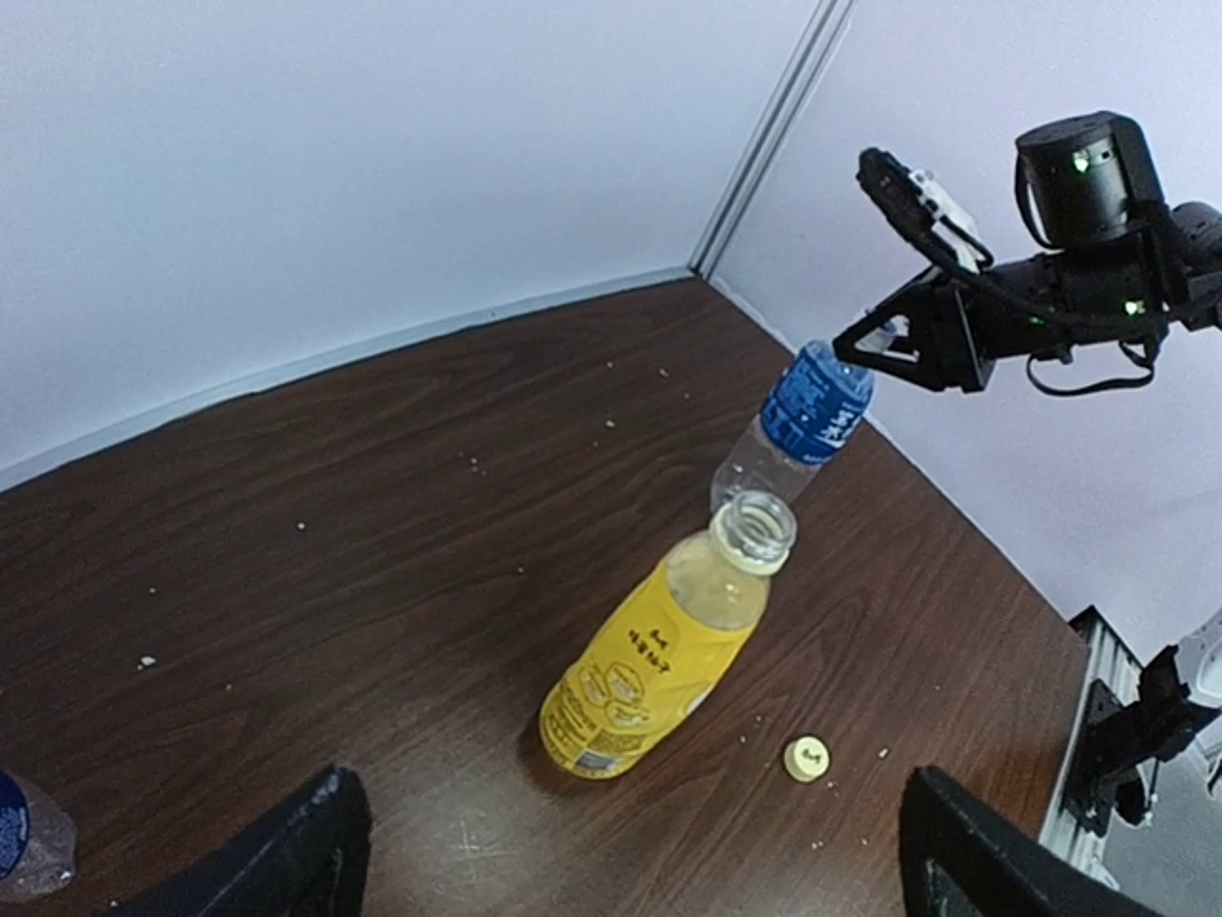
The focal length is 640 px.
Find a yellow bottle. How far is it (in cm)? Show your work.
Position in the image: (669, 644)
Opposite edges: (628, 596), (719, 677)
Apparent size = √((719 - 628)² + (677 - 596)²) = 122 px
Real size ≈ 5.3 cm
Distance = focal length · real size / apparent size = 640 · 5.3 / 122 = 27.8 cm
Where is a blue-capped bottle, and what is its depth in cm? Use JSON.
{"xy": [816, 402], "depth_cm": 42.5}
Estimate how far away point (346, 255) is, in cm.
45.9
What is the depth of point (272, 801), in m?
0.277
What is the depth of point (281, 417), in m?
0.442
